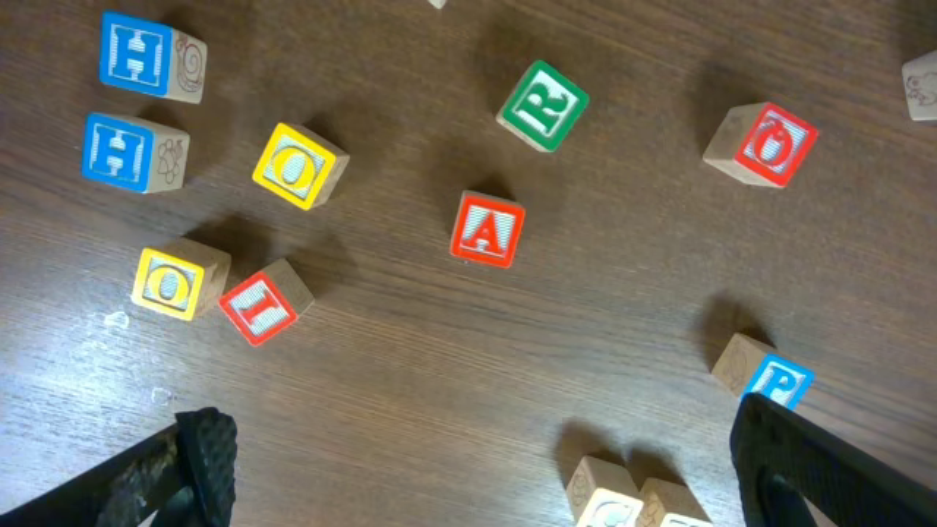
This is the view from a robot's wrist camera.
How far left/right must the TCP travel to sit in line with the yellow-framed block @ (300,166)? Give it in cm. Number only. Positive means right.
-7.7
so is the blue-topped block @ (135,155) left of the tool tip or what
Yep
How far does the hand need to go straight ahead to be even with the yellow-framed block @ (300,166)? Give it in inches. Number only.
5.7
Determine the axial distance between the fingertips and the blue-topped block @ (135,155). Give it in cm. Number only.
14.5
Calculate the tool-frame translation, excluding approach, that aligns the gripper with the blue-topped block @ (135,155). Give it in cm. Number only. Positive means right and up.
(-15.2, 2.2)
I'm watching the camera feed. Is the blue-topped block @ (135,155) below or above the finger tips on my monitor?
Above
